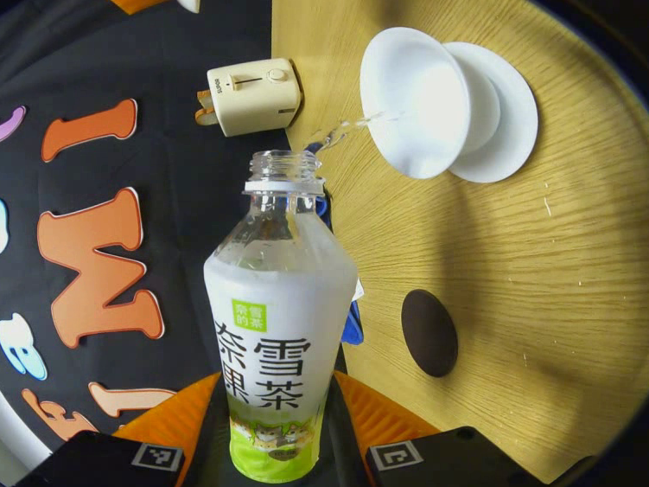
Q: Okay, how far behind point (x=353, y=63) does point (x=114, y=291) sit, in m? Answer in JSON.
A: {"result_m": 0.229}
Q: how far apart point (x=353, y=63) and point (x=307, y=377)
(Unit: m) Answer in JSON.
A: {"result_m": 0.301}
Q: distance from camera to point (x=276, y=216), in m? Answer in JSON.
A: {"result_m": 0.089}
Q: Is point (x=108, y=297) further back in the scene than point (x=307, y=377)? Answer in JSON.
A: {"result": true}
